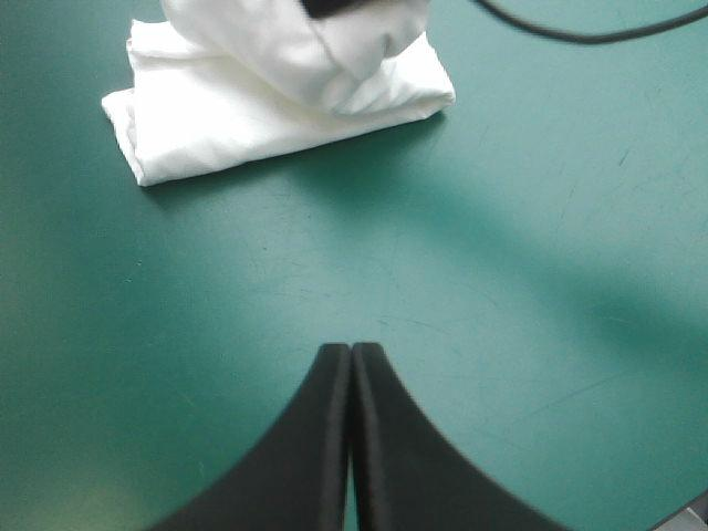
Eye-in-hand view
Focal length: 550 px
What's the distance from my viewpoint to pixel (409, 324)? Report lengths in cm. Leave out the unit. 39.5
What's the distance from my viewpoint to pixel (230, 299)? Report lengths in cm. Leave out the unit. 39.5
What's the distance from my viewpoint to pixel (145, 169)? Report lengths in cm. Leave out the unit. 38.8
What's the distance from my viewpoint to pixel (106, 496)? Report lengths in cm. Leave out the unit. 35.2
